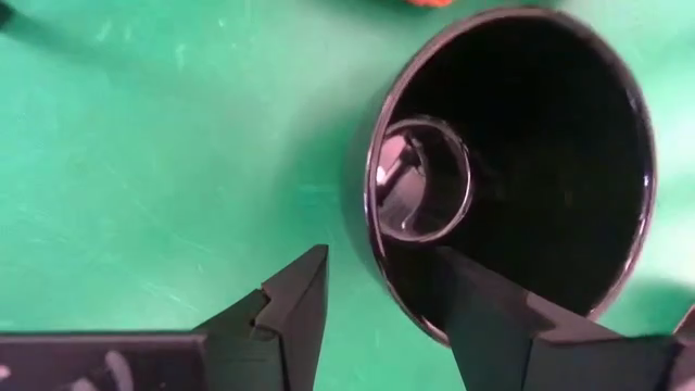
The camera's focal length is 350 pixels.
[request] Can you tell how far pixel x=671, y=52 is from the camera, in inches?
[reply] ~10.5 inches
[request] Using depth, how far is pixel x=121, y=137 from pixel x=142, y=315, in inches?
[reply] ~3.4 inches
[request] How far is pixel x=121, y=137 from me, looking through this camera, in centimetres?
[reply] ~16.2 centimetres
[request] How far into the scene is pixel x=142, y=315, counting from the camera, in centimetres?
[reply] ~17.0 centimetres
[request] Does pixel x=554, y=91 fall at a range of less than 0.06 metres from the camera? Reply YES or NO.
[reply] NO
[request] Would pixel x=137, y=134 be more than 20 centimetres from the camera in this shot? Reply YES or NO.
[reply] NO
